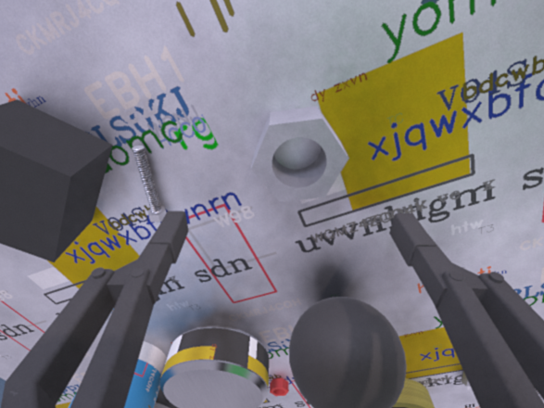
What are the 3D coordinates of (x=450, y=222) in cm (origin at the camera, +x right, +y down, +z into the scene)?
(10.6, 1.1, 17.3)

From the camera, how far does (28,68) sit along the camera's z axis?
13.1 cm

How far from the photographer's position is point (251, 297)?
21.2cm

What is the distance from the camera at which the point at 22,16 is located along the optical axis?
12.1 cm

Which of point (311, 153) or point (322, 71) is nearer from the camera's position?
point (322, 71)

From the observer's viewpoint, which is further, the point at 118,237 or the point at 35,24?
the point at 118,237

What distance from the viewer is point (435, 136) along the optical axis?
0.478 ft

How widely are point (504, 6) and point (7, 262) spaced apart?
31.0cm

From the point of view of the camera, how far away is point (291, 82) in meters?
0.133

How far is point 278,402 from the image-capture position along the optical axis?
0.300m

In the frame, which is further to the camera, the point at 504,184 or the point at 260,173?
the point at 504,184

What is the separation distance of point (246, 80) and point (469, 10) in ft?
0.308

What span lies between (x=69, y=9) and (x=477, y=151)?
0.197 meters

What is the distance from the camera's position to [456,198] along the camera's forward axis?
0.540 ft

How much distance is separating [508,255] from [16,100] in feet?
0.947

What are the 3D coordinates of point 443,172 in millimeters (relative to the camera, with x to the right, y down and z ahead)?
(91, -17, 156)

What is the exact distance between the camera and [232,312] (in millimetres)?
222
